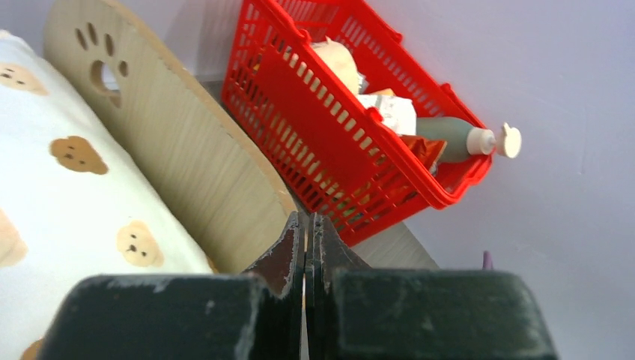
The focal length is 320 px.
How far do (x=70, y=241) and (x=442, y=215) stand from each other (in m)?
0.656

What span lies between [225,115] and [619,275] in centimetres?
68.8

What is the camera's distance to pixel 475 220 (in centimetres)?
66.3

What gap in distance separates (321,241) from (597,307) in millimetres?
723

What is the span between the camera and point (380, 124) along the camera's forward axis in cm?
39.7

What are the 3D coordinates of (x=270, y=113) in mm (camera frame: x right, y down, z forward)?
(-77, -111, 537)

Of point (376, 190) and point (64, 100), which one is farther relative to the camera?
point (376, 190)

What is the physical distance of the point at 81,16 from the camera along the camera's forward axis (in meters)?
0.268

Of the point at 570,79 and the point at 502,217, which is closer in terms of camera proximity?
the point at 570,79

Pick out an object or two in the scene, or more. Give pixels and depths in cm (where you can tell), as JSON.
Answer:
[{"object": "paw-print cutout", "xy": [109, 78]}, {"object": "headboard", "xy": [202, 142], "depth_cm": 25.3}, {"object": "cushion", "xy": [67, 195], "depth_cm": 21.6}]

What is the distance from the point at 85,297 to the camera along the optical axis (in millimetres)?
33

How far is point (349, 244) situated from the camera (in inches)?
21.49

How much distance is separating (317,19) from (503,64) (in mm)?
362

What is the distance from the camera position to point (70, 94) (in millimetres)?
278

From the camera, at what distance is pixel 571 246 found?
0.573 m

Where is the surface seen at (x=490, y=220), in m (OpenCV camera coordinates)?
(0.347, 0.079, 0.644)

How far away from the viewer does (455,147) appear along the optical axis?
1.819 feet

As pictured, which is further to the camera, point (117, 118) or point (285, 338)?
point (117, 118)
